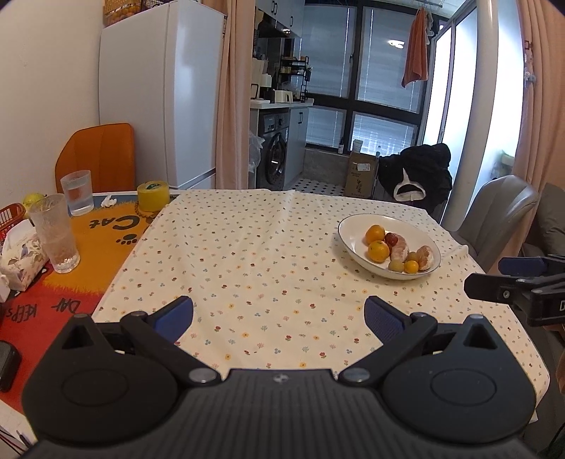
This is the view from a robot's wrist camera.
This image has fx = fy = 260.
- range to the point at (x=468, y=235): 1180mm.
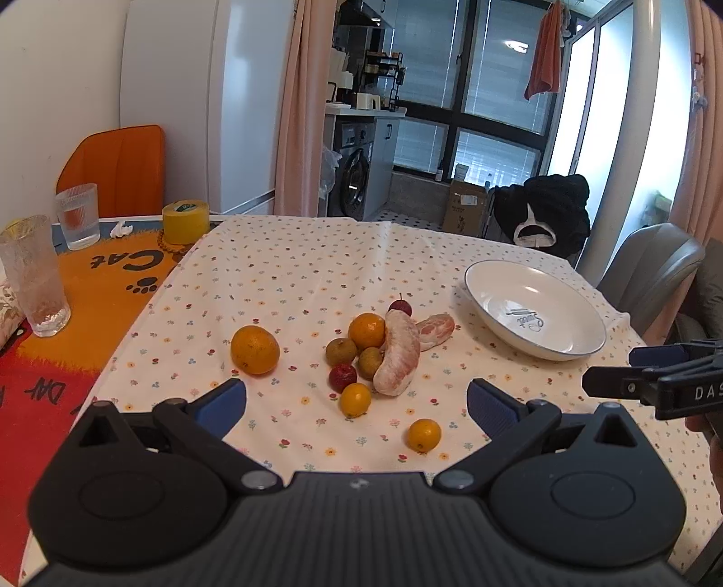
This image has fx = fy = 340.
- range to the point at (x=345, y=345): 302mm.
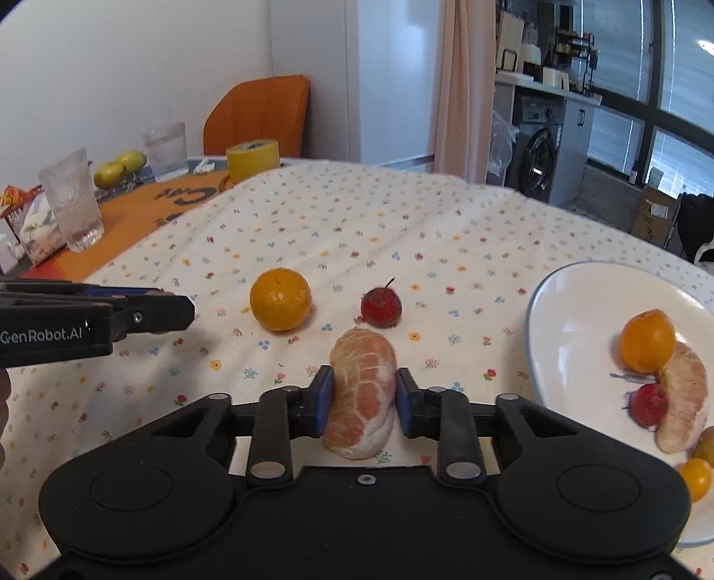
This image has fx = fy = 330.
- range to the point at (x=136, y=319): 123mm.
